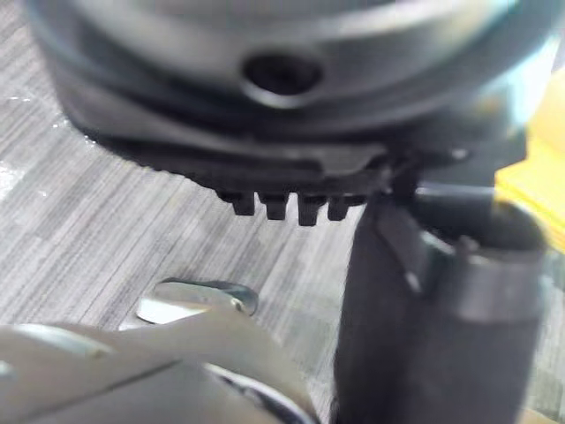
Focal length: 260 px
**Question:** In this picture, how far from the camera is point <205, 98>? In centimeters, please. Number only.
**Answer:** 4.8

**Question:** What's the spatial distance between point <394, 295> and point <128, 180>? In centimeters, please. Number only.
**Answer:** 66.0

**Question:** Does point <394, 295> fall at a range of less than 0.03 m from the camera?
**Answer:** no

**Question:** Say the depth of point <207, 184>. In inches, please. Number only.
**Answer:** 2.8

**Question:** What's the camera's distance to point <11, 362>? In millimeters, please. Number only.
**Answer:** 75

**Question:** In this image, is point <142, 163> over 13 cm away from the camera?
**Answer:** no

